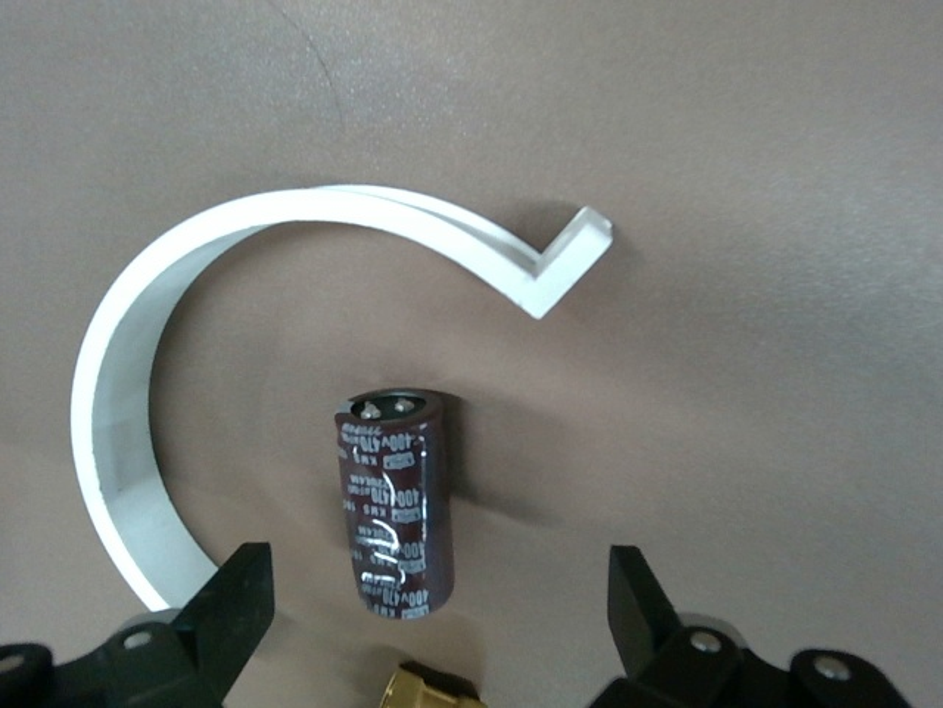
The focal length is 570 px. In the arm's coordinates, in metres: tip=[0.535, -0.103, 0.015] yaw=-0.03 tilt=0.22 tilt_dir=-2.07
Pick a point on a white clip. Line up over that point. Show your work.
White clip: pixel (131, 339)
Where the gripper would land: (440, 576)
Error right in the image ≈ -0.088 m
Error up in the image ≈ 0.067 m
Image right, in the arm's axes = (cos(yaw), sin(yaw)) = (cos(-0.03), sin(-0.03)) = (1.000, -0.030)
Image up, in the arm's axes = (-sin(yaw), cos(yaw)) = (0.030, 1.000)
Move = error right · image right + error up · image up = -0.088 · (1.000, -0.030) + 0.067 · (0.030, 1.000) = (-0.086, 0.070) m
Goal = tip + move = (0.535, -0.103) + (-0.086, 0.070) = (0.449, -0.033) m
Length of the move = √((-0.086)² + 0.070²) = 0.111 m
Lined up already (within 0.02 m)? 0.111 ≥ 0.02, so no
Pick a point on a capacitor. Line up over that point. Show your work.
Capacitor: pixel (395, 500)
Where the gripper would land: (440, 576)
Error right in the image ≈ -0.010 m
Error up in the image ≈ 0.027 m
Image right, in the arm's axes = (cos(yaw), sin(yaw)) = (cos(-0.03), sin(-0.03)) = (1.000, -0.030)
Image up, in the arm's axes = (-sin(yaw), cos(yaw)) = (0.030, 1.000)
Move = error right · image right + error up · image up = -0.010 · (1.000, -0.030) + 0.027 · (0.030, 1.000) = (-0.009, 0.027) m
Goal = tip + move = (0.535, -0.103) + (-0.009, 0.027) = (0.526, -0.076) m
Length of the move = √((-0.009)² + 0.027²) = 0.028 m
Lined up already (within 0.02 m)? 0.028 ≥ 0.02, so no
